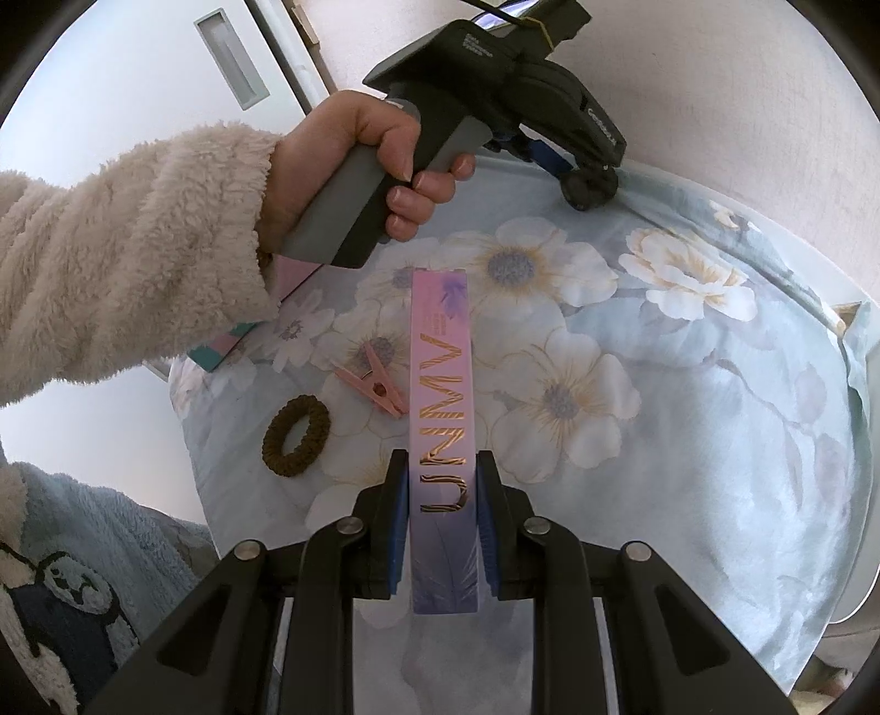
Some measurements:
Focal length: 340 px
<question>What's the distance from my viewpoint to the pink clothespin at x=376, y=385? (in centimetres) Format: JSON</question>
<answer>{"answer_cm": 18.0}</answer>
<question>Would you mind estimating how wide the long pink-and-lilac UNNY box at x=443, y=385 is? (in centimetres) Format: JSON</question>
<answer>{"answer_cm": 2.3}</answer>
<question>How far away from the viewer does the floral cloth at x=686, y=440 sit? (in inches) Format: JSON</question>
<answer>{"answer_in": 4.7}</answer>
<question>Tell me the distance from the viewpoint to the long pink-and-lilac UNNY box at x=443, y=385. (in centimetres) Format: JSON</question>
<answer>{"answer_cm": 12.0}</answer>
